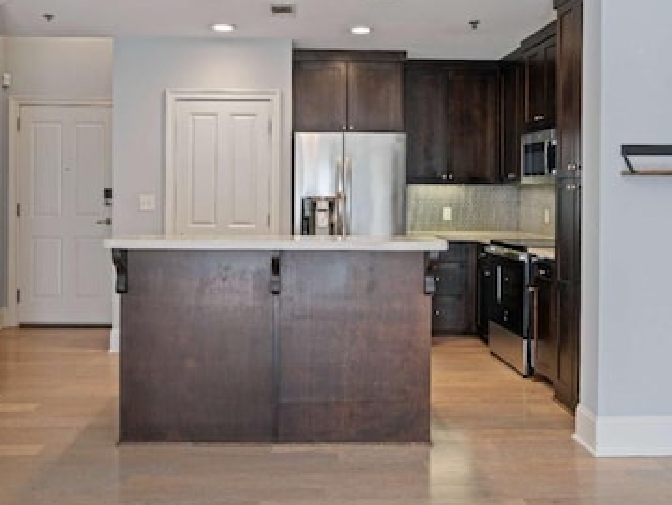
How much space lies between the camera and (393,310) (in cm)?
388

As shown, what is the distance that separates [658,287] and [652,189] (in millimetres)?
487

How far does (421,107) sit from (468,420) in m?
3.26

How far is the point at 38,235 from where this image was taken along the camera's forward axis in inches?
268

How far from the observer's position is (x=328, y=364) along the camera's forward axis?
3.88m

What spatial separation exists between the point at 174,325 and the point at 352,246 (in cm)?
101

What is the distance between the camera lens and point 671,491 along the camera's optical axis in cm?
337

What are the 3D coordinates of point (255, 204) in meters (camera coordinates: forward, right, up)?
(5.84, -0.65, 0.39)

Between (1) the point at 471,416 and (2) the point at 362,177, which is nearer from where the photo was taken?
(1) the point at 471,416

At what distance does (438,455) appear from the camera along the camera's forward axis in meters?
3.75

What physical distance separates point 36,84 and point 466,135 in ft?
13.3

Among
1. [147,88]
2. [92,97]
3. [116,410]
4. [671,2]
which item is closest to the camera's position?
[671,2]

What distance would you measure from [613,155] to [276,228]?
2.93 m

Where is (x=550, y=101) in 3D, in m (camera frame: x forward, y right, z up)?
(5.18, 1.51, 1.07)

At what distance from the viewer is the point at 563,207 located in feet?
14.2

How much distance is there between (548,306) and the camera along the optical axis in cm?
478

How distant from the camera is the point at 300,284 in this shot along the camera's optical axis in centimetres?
383

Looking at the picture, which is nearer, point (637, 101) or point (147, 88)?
point (637, 101)

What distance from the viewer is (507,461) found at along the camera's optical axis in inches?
145

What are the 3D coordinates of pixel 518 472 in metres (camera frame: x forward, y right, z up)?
(3.54, 0.85, -1.02)

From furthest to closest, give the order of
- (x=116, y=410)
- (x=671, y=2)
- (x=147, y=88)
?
(x=147, y=88) → (x=116, y=410) → (x=671, y=2)

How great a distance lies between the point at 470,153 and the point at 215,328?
3.68 m

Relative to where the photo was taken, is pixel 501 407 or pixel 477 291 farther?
pixel 477 291
